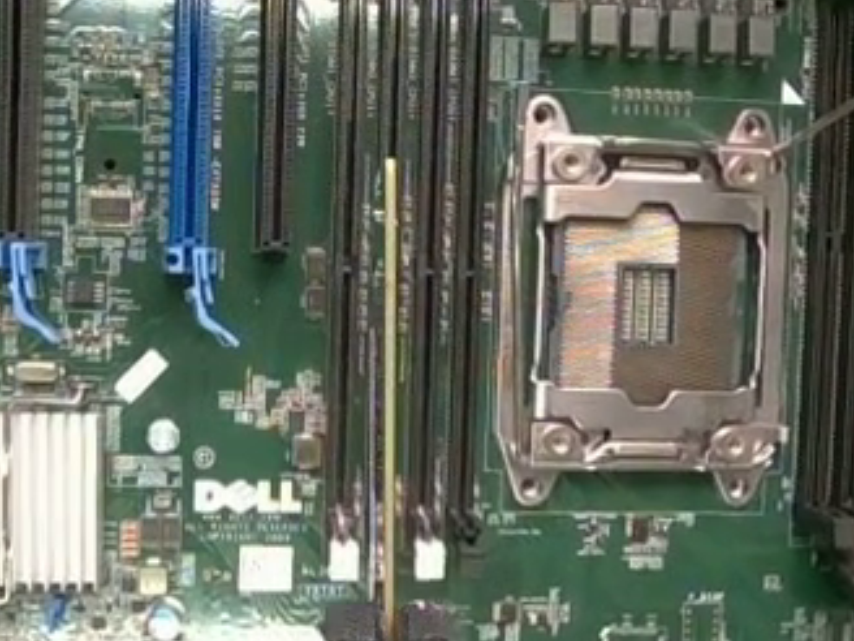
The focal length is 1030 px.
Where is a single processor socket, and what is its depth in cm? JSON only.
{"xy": [641, 300], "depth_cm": 26.1}
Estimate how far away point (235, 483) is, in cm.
25.4
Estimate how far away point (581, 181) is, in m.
0.257
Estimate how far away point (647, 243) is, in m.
0.260
